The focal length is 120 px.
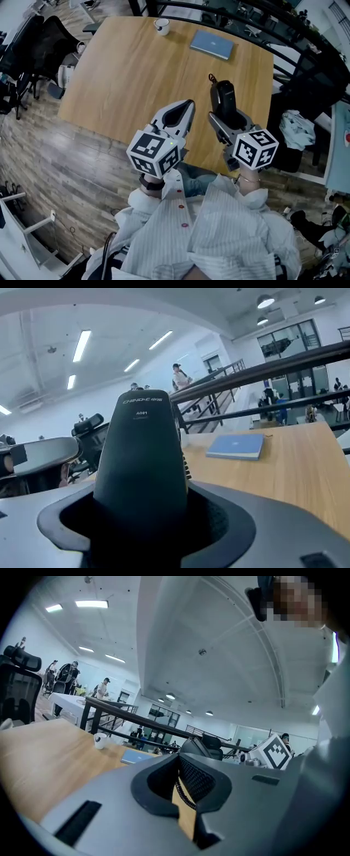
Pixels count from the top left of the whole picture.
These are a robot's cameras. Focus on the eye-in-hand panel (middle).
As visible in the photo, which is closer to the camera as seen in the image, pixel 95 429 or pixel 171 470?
pixel 171 470

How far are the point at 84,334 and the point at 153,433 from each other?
9.802 ft

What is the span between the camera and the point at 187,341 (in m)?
4.585

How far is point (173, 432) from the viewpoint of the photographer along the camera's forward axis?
4.08 inches

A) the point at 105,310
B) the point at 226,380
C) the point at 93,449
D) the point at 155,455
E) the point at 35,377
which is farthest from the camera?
the point at 35,377

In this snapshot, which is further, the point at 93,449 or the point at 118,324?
the point at 118,324

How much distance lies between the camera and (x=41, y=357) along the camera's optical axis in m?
1.950

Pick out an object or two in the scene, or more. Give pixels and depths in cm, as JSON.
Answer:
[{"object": "handset", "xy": [140, 449], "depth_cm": 9.1}]

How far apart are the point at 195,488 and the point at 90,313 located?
148.20 inches

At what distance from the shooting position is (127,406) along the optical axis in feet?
0.341

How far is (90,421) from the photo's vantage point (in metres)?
1.213

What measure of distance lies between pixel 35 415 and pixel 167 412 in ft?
19.539

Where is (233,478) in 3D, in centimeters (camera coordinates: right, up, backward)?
(19.5, -16.5, -39.9)

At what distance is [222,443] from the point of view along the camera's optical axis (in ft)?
1.862

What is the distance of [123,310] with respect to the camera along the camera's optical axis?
2339mm

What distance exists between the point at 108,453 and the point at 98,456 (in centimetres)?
146.1

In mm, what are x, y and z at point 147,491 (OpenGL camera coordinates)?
(-17, -42, -77)

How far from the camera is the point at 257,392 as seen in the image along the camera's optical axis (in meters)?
5.672
